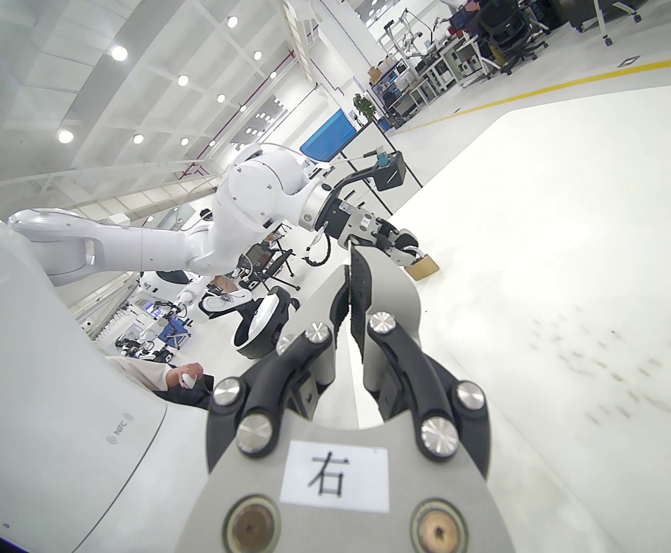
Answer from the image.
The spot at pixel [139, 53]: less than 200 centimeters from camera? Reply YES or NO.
NO
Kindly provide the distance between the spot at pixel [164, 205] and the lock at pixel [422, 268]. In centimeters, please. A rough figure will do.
661 centimeters
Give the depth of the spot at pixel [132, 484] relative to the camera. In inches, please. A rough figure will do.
9 inches
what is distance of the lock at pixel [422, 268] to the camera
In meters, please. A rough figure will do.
0.40 meters
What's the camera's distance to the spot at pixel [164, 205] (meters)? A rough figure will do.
5.36 meters
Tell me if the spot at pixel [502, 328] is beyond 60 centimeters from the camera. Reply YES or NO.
NO
